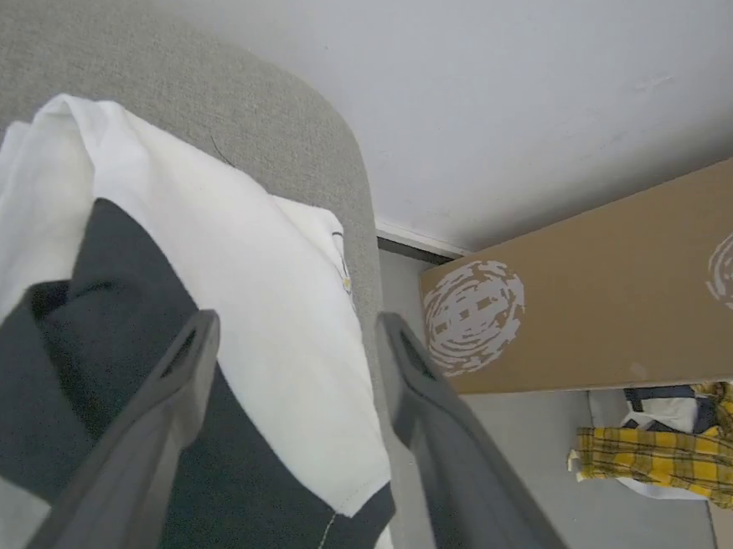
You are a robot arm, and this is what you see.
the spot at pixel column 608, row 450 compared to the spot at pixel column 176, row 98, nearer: spot at pixel column 176, row 98
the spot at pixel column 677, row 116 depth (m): 0.524
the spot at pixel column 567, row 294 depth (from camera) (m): 0.641
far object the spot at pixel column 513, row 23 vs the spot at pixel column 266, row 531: spot at pixel column 513, row 23
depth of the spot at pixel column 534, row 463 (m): 0.861
